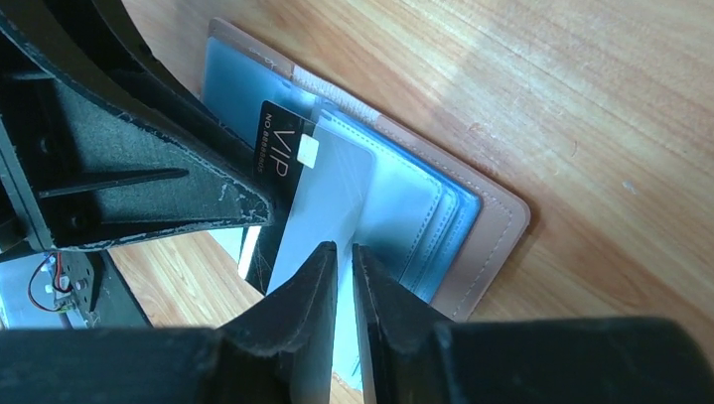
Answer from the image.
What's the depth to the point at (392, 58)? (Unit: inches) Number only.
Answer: 5.5
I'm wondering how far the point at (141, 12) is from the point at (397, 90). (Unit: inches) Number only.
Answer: 7.2
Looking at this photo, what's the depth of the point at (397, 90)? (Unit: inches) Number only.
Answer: 5.5
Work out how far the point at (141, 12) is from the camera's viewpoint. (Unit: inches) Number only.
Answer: 9.4
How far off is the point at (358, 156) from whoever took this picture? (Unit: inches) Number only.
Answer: 5.7
